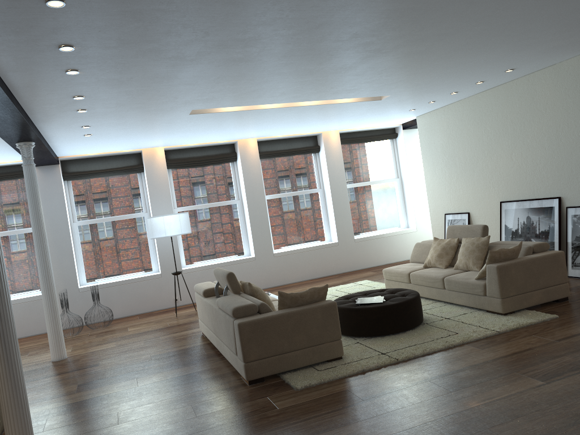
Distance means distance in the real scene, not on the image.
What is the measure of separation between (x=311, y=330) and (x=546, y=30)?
395cm

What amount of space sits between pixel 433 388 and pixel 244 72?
136 inches

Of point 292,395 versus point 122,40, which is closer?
point 122,40

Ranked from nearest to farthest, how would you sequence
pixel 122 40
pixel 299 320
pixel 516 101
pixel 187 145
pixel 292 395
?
pixel 122 40
pixel 292 395
pixel 299 320
pixel 516 101
pixel 187 145

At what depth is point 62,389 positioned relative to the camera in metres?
5.30

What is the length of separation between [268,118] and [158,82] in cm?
303

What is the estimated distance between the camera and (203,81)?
5.27m

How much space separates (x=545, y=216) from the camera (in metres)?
7.47

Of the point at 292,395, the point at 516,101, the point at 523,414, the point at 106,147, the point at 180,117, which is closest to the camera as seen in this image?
the point at 523,414

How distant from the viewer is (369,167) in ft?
37.2

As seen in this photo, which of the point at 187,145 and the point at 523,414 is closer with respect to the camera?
the point at 523,414

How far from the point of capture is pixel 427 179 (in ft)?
33.4

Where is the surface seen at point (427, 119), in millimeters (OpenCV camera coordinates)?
(2706, -1925, 9896)

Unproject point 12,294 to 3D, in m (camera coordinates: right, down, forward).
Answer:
(-4.90, 1.35, 8.86)

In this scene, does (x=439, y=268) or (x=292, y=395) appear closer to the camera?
(x=292, y=395)

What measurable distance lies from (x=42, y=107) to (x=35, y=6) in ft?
8.45

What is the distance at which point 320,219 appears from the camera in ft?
35.7

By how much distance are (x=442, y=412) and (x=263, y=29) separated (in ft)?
10.4

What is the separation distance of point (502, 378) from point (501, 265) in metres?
1.93

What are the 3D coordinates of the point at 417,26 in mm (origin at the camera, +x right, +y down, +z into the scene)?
(1145, -1714, 4504)

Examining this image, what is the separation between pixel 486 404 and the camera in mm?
3507

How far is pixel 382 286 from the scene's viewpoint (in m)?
8.38

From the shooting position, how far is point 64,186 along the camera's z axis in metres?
9.20
